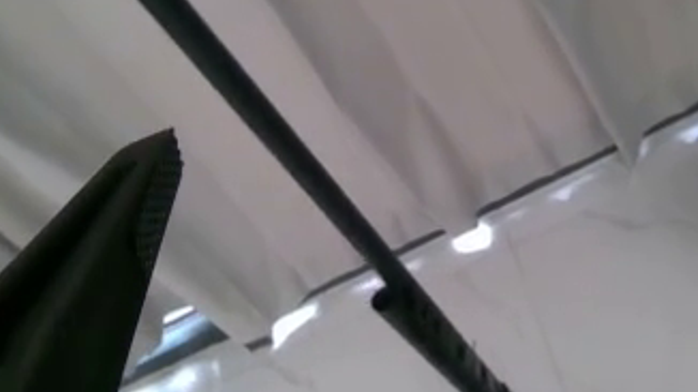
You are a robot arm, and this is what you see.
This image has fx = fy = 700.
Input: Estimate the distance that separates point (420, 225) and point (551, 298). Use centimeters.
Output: 33.8 cm
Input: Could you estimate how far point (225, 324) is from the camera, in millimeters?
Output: 1562 mm
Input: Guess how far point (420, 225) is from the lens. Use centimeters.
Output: 152.9 cm
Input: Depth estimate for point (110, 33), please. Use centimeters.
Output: 119.1 cm
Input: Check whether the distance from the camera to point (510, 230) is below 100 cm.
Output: no
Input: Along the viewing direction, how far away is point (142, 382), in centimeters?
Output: 177.1 cm
